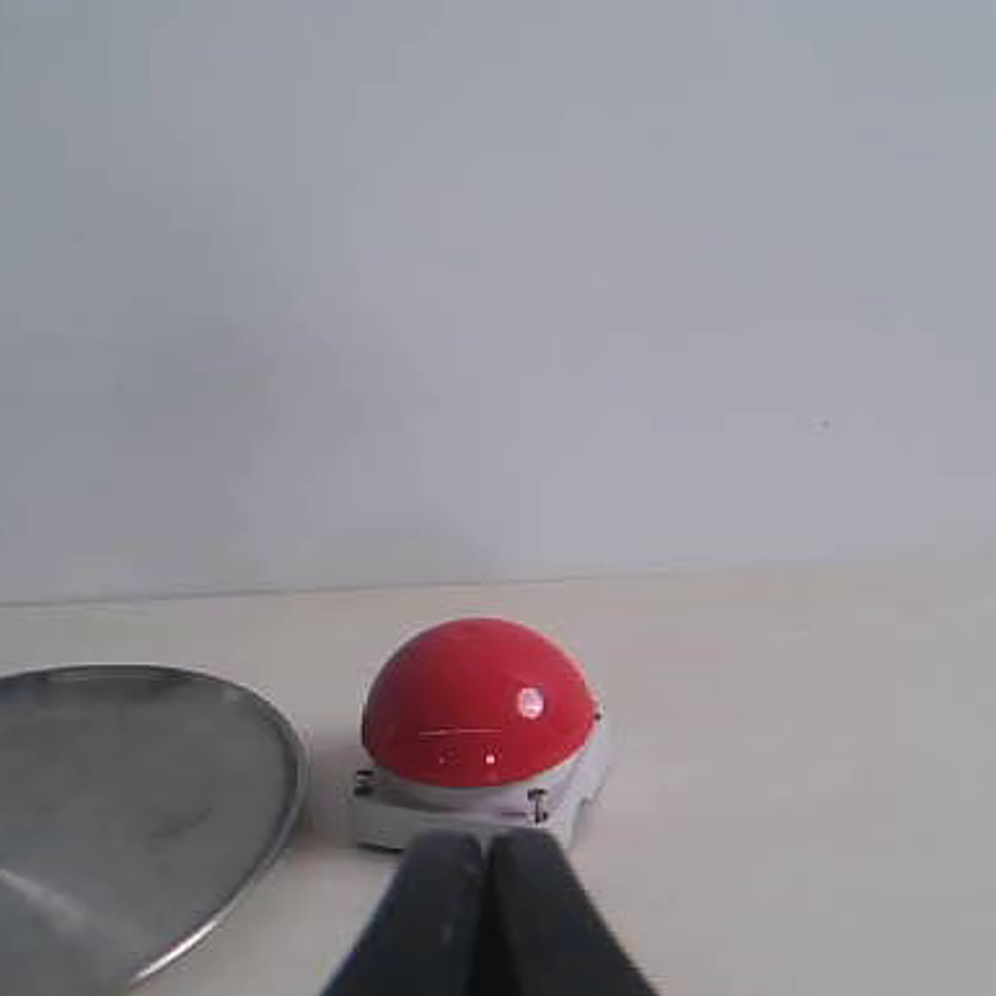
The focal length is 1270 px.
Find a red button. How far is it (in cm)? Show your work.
Location: (477, 704)
Edge pixels: (366, 703), (593, 703)
Span in pixels = 593 − 366 = 227 px
True span ≈ 8.7 cm
Depth = focal length × true span / span in pixels = 1270 × 8.7 / 227 = 48.7 cm
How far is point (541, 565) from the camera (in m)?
0.709
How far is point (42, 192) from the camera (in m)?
0.642
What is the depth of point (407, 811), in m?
0.473
